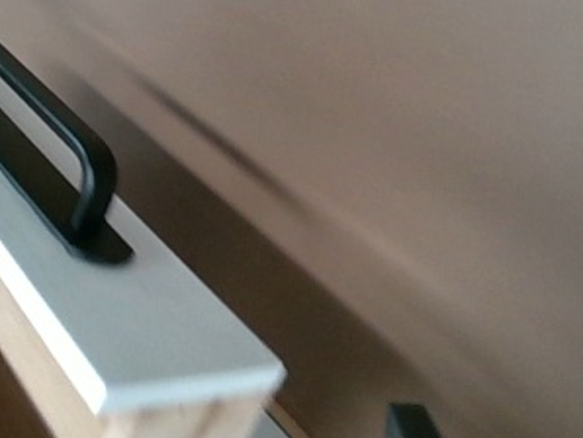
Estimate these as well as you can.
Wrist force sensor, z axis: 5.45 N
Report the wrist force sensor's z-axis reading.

The wrist force sensor's z-axis reading is 5.45 N.

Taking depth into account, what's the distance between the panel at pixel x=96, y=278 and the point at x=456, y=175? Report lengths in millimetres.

approx 178 mm

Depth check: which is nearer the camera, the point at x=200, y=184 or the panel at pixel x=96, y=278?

It looks like the panel at pixel x=96, y=278 is nearer.

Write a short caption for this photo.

Black handle on a pale board

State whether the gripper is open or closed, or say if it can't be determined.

It can't be determined, because the gripper's jaws aren't clearly visible in the photo.

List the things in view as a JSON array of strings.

["black handle", "white-topped wooden board", "brown surface", "small dark object at the bottom edge"]

